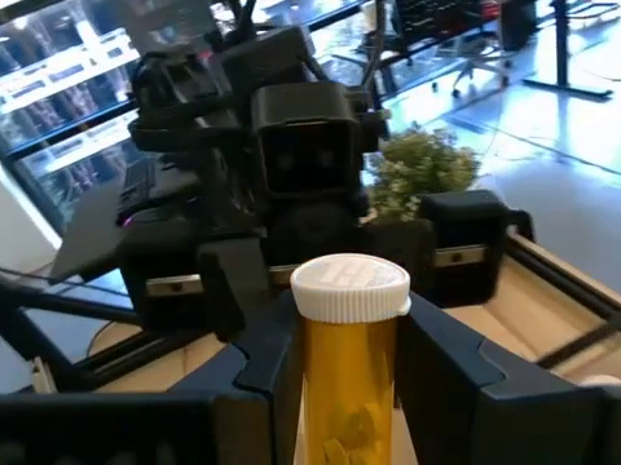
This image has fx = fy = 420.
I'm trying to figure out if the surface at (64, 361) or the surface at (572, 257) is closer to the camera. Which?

The surface at (64, 361).

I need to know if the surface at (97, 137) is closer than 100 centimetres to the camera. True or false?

False.

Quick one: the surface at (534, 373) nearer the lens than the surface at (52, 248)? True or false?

True.

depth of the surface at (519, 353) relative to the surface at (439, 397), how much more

Around 43.3 centimetres.

